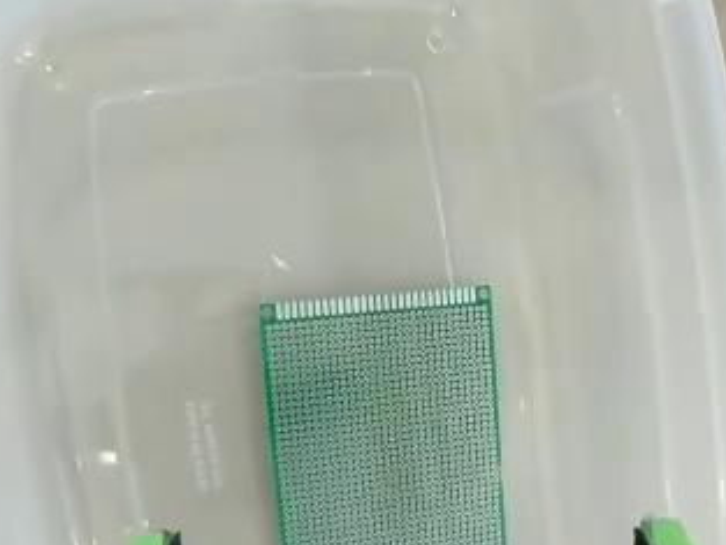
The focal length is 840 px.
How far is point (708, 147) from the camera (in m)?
0.20
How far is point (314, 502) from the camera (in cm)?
27.0
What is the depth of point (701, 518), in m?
0.22
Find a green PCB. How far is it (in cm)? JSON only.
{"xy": [379, 381], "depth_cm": 27.5}
